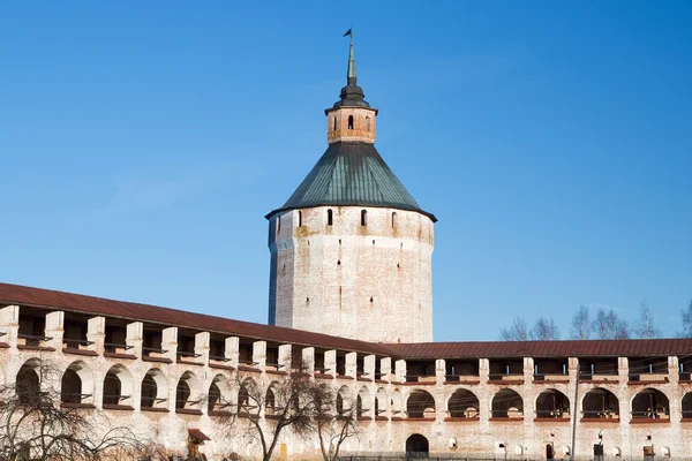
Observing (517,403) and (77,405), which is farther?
(517,403)

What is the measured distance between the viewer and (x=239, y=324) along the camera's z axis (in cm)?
6550

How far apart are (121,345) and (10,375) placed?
322 inches

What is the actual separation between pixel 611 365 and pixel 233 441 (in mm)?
25125

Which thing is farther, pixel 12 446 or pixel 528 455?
pixel 528 455

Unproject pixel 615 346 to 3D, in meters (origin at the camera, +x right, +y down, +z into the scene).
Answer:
(16.02, 6.90, 73.06)

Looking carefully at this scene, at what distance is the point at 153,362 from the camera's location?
5762 cm

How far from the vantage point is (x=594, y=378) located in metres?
73.0

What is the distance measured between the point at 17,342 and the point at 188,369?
11318mm

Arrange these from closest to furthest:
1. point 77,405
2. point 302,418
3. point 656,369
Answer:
point 77,405
point 302,418
point 656,369

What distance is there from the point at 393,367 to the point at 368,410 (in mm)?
6172

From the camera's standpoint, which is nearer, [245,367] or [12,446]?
[12,446]

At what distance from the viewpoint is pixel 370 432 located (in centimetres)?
7394

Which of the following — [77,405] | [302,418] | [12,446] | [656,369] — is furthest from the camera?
[656,369]

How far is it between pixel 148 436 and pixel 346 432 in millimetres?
14418

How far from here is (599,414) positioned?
7481 cm

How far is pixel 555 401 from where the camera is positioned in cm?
7669

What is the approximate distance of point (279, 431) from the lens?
62.8 meters

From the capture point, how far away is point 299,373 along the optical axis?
214 feet

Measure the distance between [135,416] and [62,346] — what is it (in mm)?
5289

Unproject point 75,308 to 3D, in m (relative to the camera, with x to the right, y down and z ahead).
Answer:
(-11.66, 3.36, 52.94)

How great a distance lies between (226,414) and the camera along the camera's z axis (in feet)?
201

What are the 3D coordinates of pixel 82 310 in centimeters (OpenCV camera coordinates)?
(-1141, 347, 5316)
